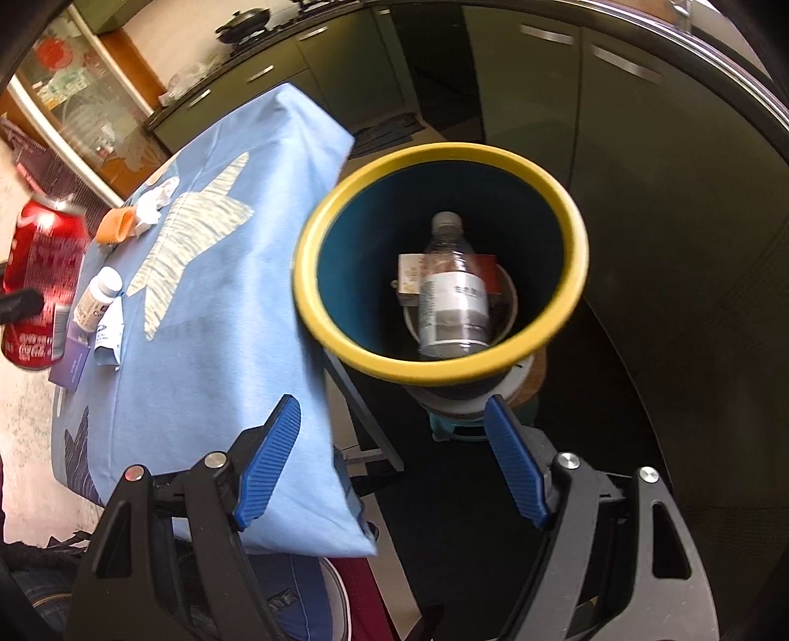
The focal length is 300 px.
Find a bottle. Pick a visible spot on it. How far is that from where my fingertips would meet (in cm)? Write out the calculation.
Where the fingertips would meet: pixel (393, 406), depth ~ 12.9 cm
Bottle: pixel (453, 297), depth ~ 26.6 cm
Forward = object depth - fingertip depth = 26.6 - 12.9 = 13.7 cm
Right of the fingertips ~ 5.4 cm
Down from the fingertips ~ -6.0 cm
Straight-line distance = sqrt(forward**2 + right**2 + down**2) = sqrt(13.7**2 + 5.4**2 + (-6.0)**2) = 15.9 cm
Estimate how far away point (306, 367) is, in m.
0.210
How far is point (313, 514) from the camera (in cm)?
14.1
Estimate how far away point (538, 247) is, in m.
0.252
